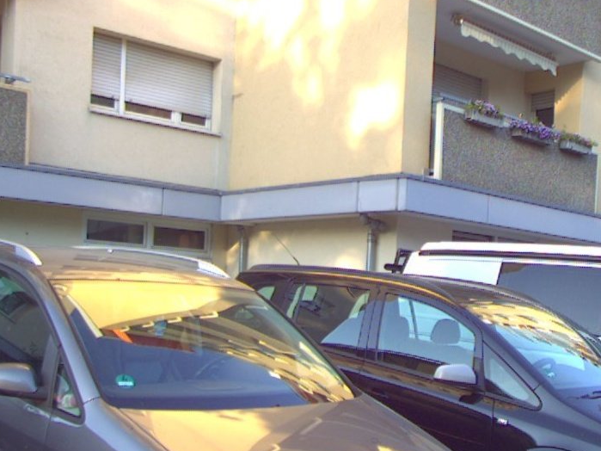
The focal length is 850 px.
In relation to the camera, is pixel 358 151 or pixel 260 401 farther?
pixel 358 151

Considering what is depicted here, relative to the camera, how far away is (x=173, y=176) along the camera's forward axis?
14.4 metres

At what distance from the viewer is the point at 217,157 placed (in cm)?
1501

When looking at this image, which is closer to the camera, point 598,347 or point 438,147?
point 598,347

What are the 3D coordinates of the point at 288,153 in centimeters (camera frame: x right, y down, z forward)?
(-21, -109, 1406)

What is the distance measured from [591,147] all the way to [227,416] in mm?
12852

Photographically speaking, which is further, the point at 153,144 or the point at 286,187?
the point at 153,144

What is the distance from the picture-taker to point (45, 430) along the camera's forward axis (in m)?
3.31

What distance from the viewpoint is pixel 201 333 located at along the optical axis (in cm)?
502

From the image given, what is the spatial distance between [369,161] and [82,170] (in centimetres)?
421

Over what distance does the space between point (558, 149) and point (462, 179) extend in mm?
2725

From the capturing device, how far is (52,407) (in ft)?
11.1

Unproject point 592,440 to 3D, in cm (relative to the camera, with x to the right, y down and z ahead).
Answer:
(154, 109, 445)

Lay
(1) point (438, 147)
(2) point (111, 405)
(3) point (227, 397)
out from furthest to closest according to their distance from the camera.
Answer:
(1) point (438, 147), (3) point (227, 397), (2) point (111, 405)

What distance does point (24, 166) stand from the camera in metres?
12.1

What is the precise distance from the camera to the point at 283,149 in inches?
558

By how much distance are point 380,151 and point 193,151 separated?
3628mm

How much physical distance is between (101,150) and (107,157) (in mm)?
132

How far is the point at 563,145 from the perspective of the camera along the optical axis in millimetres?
14490

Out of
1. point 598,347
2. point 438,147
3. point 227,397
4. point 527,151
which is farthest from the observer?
point 527,151

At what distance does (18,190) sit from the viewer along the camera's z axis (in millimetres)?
11998

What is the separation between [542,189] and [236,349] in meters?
10.9

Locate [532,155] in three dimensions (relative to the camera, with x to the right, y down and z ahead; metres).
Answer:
(3.68, -1.05, 13.91)
